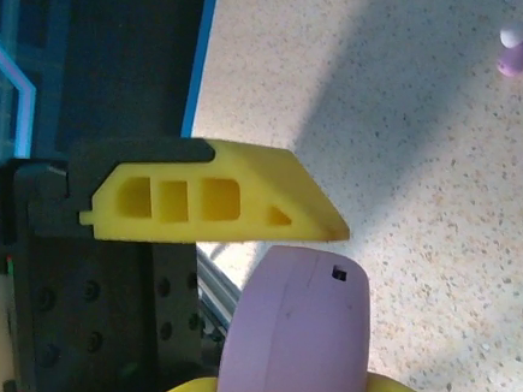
How far back from the lens is the bench at column 437, row 240? Use cm.
Answer:
about 28.1 cm
Camera-to-pink-purple case at column 298, row 359 range? Use cm.
Answer:
about 7.5 cm
Camera-to-point column 357, row 353 range? Use cm.
Answer:
about 7.9 cm
What's the depth of point column 439, row 66 in this frame? Use cm.
Answer:
about 29.7 cm
Which sits further from the lens, point column 461, row 302 or point column 9, row 222?
Answer:
point column 461, row 302
